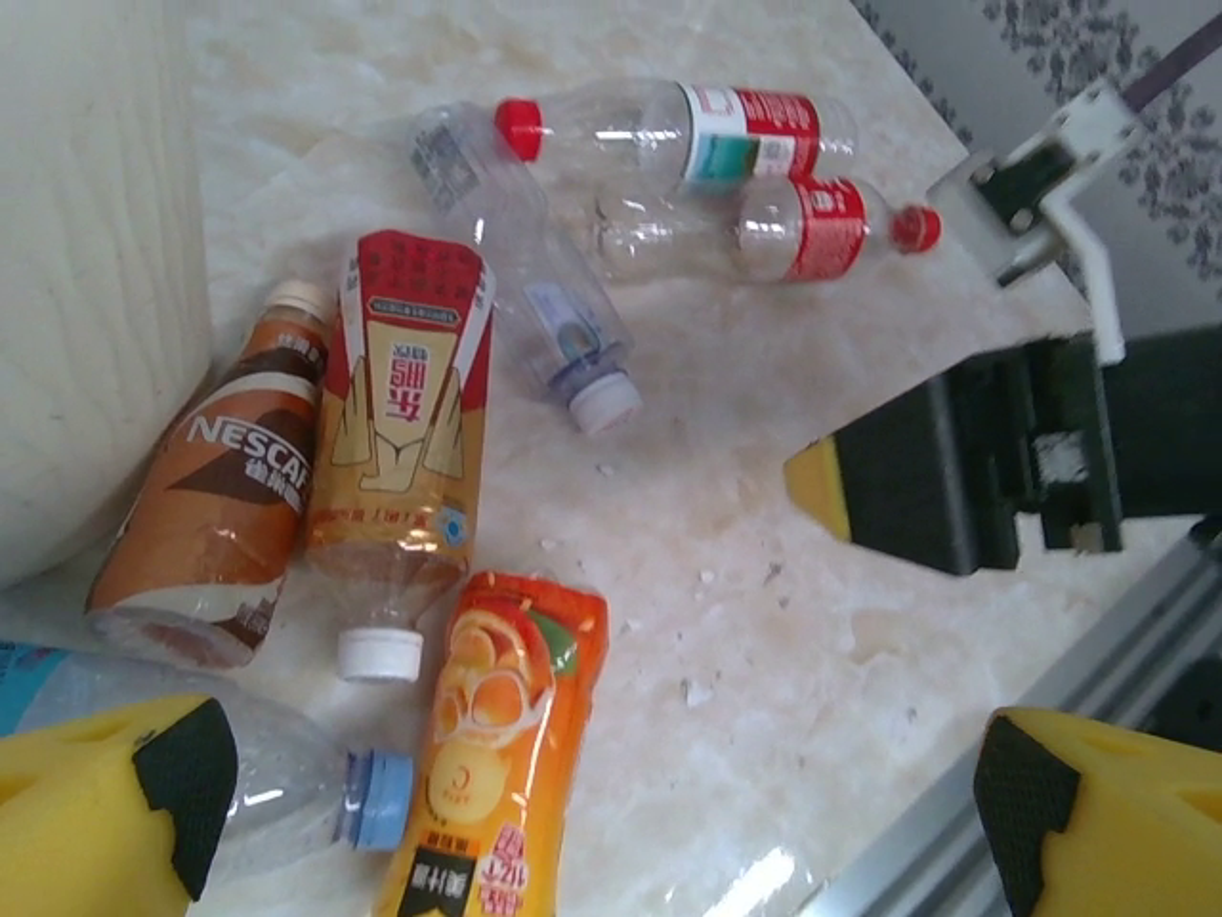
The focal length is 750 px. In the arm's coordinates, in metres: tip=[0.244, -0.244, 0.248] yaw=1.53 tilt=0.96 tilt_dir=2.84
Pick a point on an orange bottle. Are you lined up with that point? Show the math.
Orange bottle: pixel (501, 736)
Spot straight below the gripper: (407, 796)
Offset right in the picture: about 0.027 m
Offset up in the picture: about 0.019 m
Picture right, in the arm's axes = (cos(yaw), sin(yaw)) = (cos(1.53), sin(1.53)) = (0.041, 0.999)
Picture up, in the arm's axes = (-sin(yaw), cos(yaw)) = (-0.999, 0.041)
Move = offset right * picture right + offset up * picture up = 0.027 * (0.041, 0.999) + 0.019 * (-0.999, 0.041) = (-0.018, 0.028) m
Goal = tip + move = (0.244, -0.244) + (-0.018, 0.028) = (0.226, -0.216) m
Distance to move = sqrt((-0.018)^2 + 0.028^2) = 0.033 m
Lined up (within 0.02 m)? 0.033 >= 0.02, so no
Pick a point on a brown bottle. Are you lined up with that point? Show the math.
Brown bottle: pixel (239, 507)
Spot straight below the gripper: (407, 796)
Offset right in the picture: about -0.070 m
Offset up in the picture: about 0.089 m
Picture right, in the arm's axes = (cos(yaw), sin(yaw)) = (cos(1.53), sin(1.53)) = (0.041, 0.999)
Picture up, in the arm's axes = (-sin(yaw), cos(yaw)) = (-0.999, 0.041)
Move = offset right * picture right + offset up * picture up = -0.070 * (0.041, 0.999) + 0.089 * (-0.999, 0.041) = (-0.092, -0.066) m
Goal = tip + move = (0.244, -0.244) + (-0.092, -0.066) = (0.152, -0.310) m
Distance to move = sqrt((-0.092)^2 + (-0.066)^2) = 0.113 m
Lined up (within 0.02 m)? 0.113 >= 0.02, so no
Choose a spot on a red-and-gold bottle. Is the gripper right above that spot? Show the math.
Red-and-gold bottle: pixel (401, 440)
Spot straight below the gripper: (407, 796)
Offset right in the picture: about -0.019 m
Offset up in the picture: about 0.120 m
Picture right, in the arm's axes = (cos(yaw), sin(yaw)) = (cos(1.53), sin(1.53)) = (0.041, 0.999)
Picture up, in the arm's axes = (-sin(yaw), cos(yaw)) = (-0.999, 0.041)
Move = offset right * picture right + offset up * picture up = -0.019 * (0.041, 0.999) + 0.120 * (-0.999, 0.041) = (-0.121, -0.014) m
Goal = tip + move = (0.244, -0.244) + (-0.121, -0.014) = (0.123, -0.258) m
Distance to move = sqrt((-0.121)^2 + (-0.014)^2) = 0.122 m
Lined up (within 0.02 m)? 0.122 >= 0.02, so no
